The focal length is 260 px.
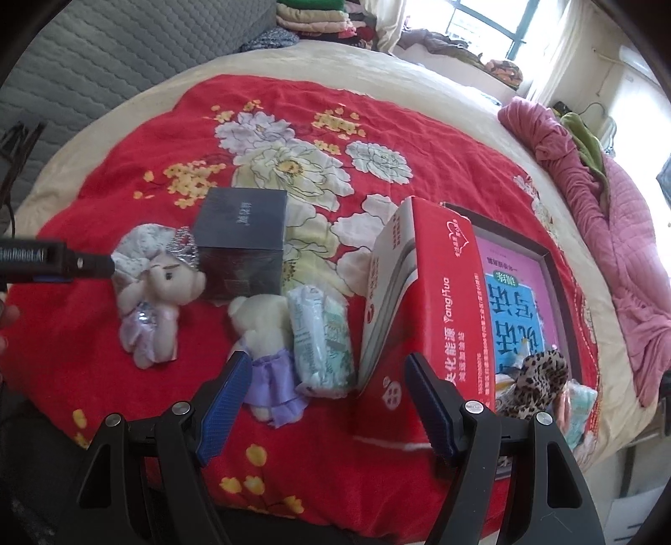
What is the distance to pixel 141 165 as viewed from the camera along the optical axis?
26.0 cm

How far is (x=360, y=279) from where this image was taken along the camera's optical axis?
24.5 cm

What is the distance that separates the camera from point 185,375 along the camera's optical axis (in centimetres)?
17.4

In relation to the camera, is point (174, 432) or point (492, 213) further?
point (492, 213)

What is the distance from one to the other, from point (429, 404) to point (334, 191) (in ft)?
0.896

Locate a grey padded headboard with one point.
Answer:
[105, 50]

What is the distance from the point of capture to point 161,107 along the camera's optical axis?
37.9 cm

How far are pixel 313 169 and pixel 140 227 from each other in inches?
9.01

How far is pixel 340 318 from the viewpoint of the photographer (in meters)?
0.204

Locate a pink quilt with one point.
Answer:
[612, 219]

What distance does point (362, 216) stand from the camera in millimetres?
289

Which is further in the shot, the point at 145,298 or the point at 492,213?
the point at 492,213

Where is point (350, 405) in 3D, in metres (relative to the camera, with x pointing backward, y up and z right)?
(-0.188, -0.092, 0.015)

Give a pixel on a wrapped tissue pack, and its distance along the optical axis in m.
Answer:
(320, 335), 0.167 m

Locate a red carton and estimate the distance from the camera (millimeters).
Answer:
[432,310], 145 millimeters

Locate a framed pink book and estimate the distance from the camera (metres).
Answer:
[519, 293], 0.283 metres

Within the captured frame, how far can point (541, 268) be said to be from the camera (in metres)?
0.318

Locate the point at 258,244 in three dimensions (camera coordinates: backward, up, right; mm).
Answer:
(-177, 30, -51)

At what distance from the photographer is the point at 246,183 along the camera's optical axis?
0.942ft

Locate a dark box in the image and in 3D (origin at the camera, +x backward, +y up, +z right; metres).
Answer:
[243, 243], at (-0.175, 0.031, -0.062)

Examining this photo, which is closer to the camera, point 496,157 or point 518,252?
point 518,252

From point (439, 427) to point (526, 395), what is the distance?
0.148 metres

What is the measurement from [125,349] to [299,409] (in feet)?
0.522
